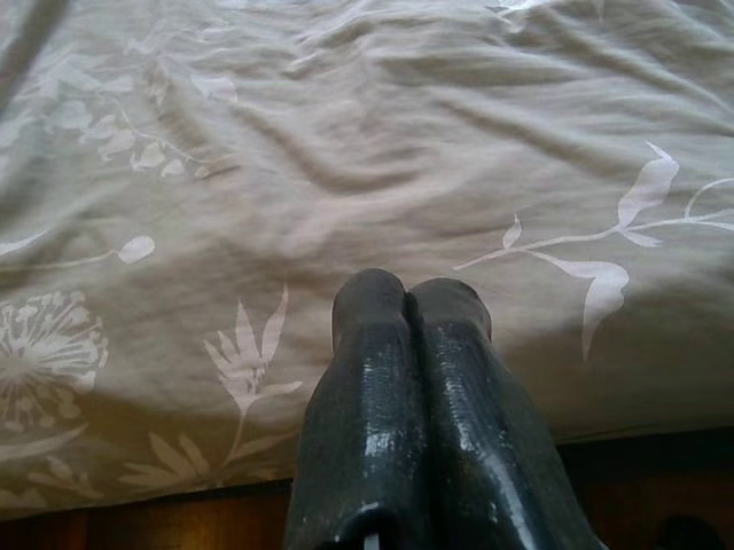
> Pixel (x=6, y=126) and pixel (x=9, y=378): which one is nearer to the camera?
Pixel (x=9, y=378)
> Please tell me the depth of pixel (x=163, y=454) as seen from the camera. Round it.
27 cm
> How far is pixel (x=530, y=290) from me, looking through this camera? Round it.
26 cm
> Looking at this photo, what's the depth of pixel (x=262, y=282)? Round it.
27 cm
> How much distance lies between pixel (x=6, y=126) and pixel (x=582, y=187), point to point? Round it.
41 cm
